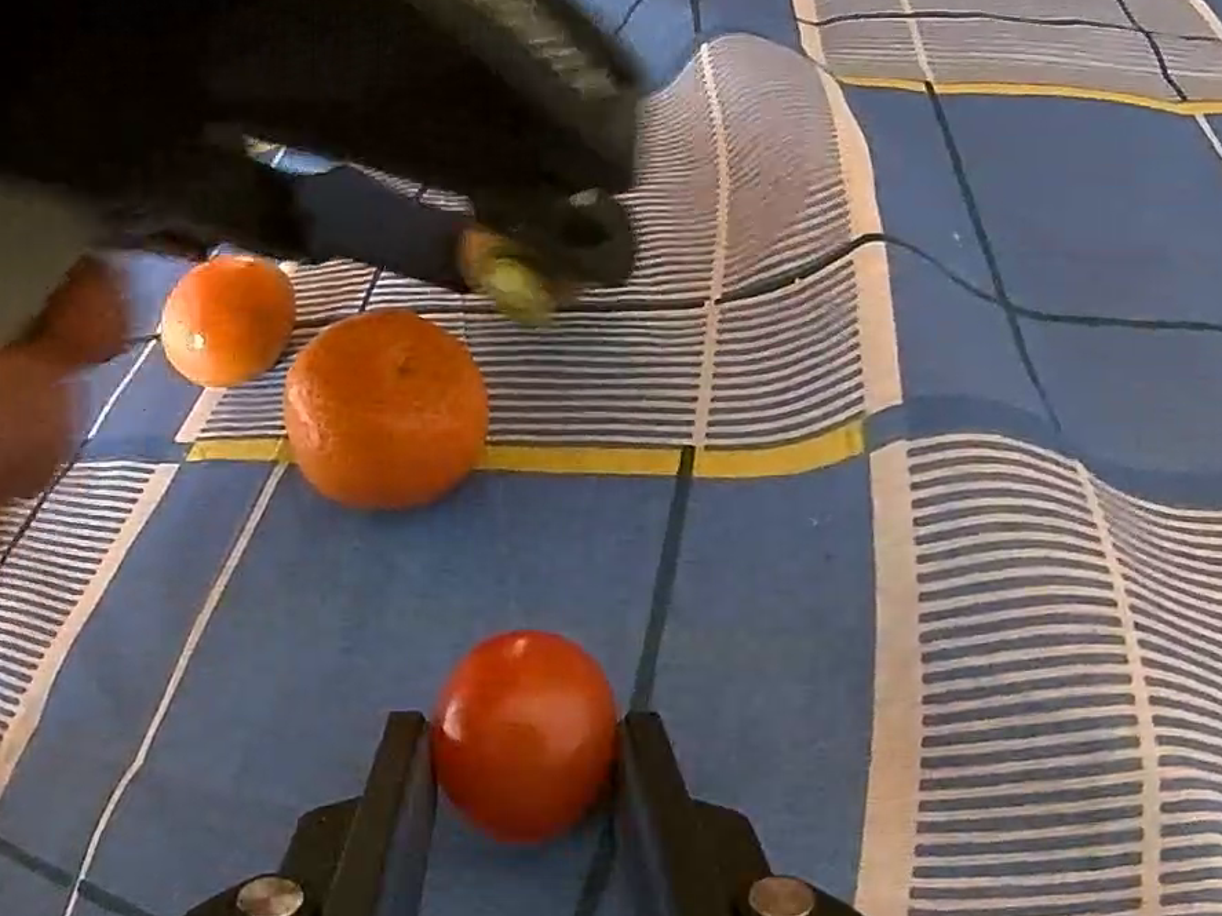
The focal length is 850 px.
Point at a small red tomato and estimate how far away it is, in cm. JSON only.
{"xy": [524, 750], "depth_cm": 11.2}
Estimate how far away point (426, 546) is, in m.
0.17
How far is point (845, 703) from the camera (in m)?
0.12
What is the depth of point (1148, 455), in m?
0.13
